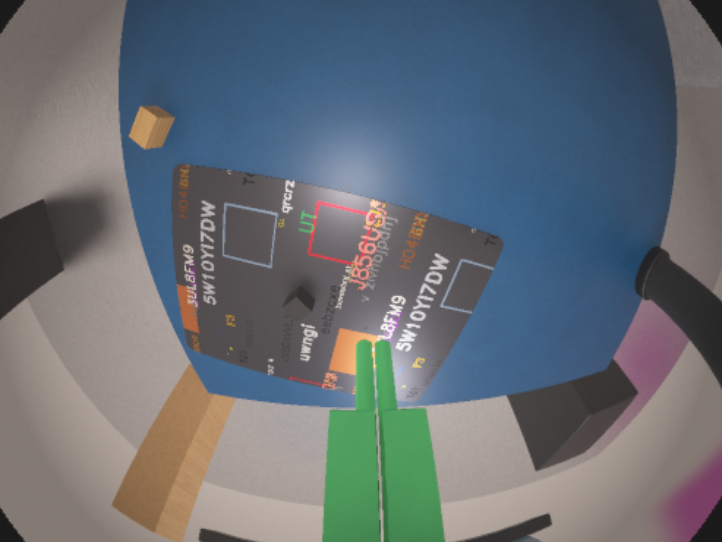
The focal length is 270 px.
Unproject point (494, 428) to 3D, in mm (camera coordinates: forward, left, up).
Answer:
(1773, -1122, -1318)

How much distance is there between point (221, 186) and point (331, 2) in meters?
0.207

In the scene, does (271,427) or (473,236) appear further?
(271,427)

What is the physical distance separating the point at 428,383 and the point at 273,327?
22.1cm

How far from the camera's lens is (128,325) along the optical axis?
1403mm

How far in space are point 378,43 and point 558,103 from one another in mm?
186

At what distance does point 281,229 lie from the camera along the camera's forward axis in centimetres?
24.8

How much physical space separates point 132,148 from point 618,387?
5.415ft

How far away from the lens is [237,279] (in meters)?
0.275

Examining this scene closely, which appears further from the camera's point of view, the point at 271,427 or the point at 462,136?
the point at 271,427

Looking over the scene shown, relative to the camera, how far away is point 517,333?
303 mm

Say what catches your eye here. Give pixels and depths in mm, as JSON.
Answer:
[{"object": "block", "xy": [299, 303], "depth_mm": 259}]

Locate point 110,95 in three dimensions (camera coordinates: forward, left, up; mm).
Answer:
(726, 1311, 923)

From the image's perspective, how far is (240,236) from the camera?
25.2cm

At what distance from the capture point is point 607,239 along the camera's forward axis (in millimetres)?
238

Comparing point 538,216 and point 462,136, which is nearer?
point 462,136

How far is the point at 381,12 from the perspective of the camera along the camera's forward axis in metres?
0.154

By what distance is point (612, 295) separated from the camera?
0.275m
